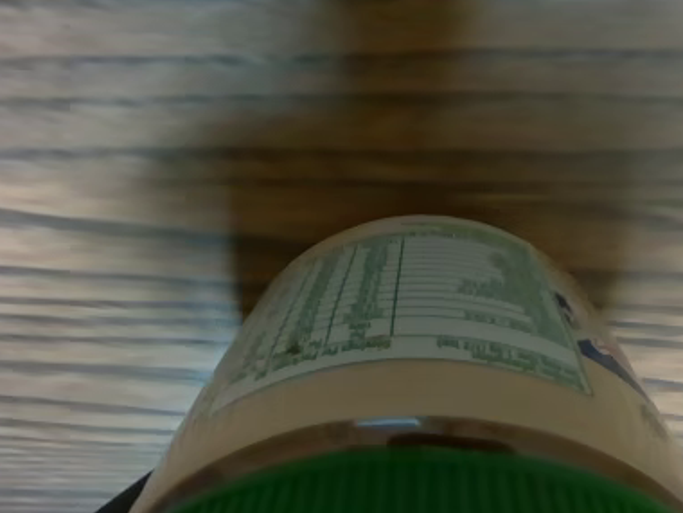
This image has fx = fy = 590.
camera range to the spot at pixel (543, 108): 9.0 cm
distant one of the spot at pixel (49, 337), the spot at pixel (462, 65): the spot at pixel (49, 337)
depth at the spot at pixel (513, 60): 8.7 cm
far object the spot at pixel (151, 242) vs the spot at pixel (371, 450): the spot at pixel (151, 242)
